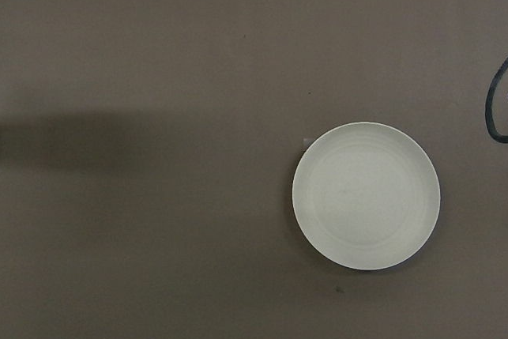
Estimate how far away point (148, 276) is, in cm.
83.9
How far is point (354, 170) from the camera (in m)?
0.85
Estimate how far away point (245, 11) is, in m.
0.89
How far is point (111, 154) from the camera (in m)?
0.86
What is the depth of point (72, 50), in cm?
88.1
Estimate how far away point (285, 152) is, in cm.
85.5
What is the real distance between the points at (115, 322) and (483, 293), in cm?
57.0
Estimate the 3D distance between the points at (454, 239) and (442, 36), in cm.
32.6
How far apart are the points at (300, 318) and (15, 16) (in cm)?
66.3
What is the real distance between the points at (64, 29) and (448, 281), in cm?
73.0
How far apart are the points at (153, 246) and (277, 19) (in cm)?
41.5
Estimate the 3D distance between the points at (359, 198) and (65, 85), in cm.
50.4
